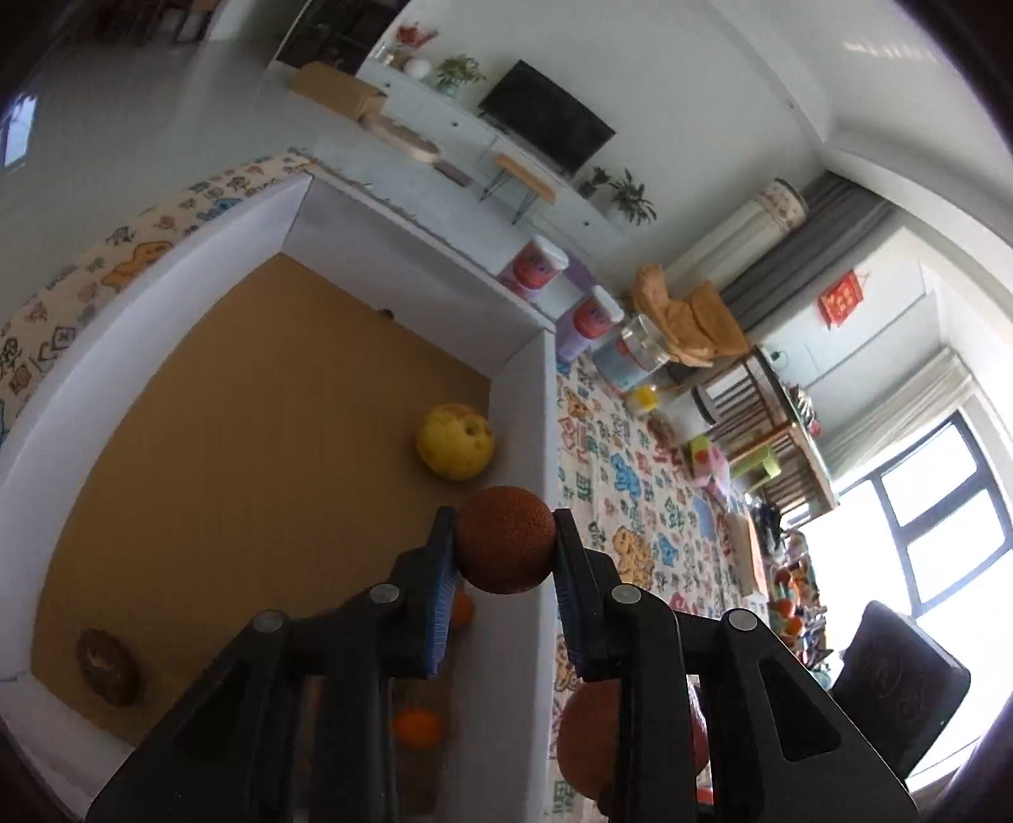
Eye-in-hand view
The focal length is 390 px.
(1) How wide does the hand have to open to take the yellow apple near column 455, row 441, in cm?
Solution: 6.3 cm
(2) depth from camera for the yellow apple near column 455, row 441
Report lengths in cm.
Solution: 30.9 cm
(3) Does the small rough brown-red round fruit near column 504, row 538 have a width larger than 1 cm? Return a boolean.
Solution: True
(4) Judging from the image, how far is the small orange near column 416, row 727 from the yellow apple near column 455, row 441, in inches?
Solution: 8.5 in
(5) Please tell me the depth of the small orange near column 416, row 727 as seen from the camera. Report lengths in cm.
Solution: 18.9 cm
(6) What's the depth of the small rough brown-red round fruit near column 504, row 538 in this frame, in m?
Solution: 0.105 m
